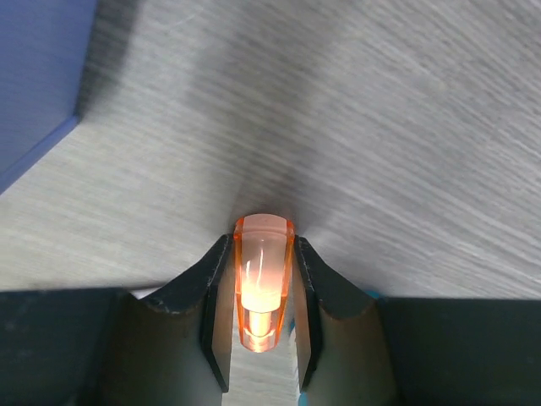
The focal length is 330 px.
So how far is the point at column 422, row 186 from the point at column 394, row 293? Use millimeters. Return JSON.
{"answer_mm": 66}

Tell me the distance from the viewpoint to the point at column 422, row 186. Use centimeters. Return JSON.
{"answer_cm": 14.7}

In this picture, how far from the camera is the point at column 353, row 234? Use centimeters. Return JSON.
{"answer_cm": 15.8}

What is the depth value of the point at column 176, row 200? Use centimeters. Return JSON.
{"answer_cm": 14.2}

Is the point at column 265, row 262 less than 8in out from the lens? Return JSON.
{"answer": true}

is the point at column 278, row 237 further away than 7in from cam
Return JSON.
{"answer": false}

